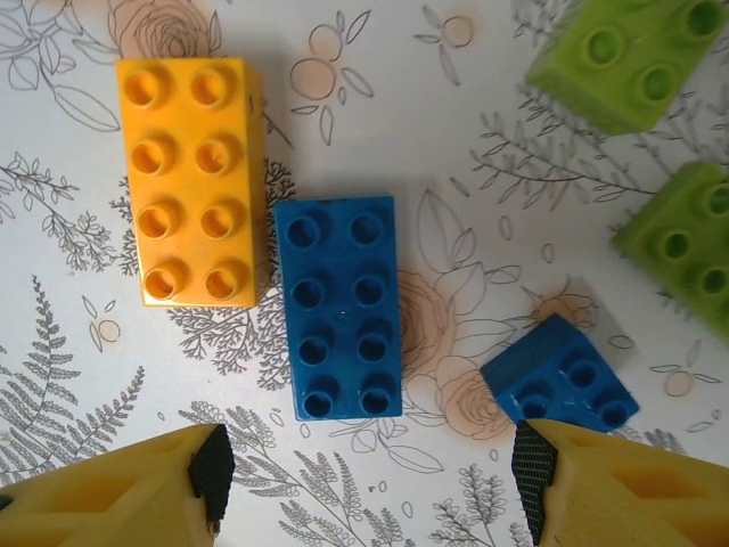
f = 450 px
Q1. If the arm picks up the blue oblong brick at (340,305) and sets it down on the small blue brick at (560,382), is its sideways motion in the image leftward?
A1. no

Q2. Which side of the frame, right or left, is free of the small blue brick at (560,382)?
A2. left

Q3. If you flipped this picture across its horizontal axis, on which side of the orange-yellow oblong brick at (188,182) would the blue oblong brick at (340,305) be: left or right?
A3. right

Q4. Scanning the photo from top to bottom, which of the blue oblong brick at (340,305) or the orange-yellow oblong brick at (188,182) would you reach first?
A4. the orange-yellow oblong brick

